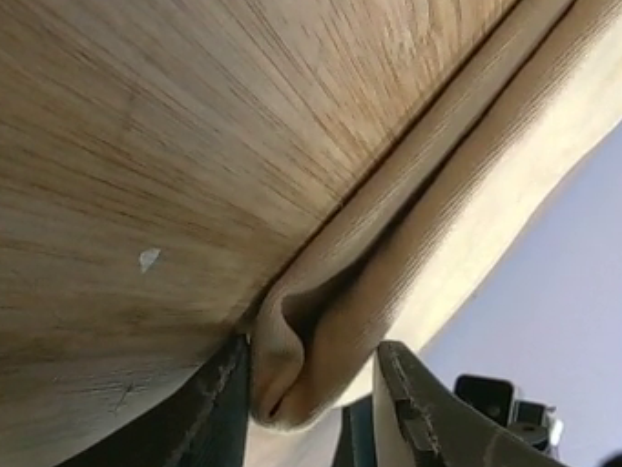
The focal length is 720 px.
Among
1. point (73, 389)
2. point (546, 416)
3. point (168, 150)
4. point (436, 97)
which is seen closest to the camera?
point (168, 150)

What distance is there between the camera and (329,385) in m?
0.147

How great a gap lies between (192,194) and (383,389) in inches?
1.91

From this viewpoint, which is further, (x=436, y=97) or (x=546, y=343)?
(x=546, y=343)

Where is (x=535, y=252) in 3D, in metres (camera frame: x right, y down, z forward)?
(0.245, 0.021, 0.775)

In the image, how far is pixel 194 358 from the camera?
0.134m

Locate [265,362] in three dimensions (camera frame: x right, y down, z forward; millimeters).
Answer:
(-9, 26, 145)

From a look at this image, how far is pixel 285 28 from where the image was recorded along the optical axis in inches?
3.18

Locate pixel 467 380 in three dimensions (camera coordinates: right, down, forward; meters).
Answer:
(0.105, 0.098, 0.471)

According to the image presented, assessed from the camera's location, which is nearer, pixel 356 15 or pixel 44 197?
pixel 44 197

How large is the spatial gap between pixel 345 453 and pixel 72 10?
329 mm

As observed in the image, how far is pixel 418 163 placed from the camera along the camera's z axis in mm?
142

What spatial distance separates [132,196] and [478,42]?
9.1 cm

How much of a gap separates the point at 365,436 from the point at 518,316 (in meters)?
0.463

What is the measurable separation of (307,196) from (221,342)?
3.7 centimetres

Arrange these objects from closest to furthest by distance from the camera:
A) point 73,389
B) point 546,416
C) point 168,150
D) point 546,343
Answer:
point 168,150 < point 73,389 < point 546,416 < point 546,343

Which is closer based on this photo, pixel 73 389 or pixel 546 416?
pixel 73 389

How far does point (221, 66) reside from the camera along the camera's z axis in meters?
0.076

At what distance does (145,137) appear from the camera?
73 millimetres

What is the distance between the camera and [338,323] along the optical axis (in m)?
0.149

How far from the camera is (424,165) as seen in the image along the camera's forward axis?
143mm

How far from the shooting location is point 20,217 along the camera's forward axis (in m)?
0.066

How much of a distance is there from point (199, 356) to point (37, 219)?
0.073 m
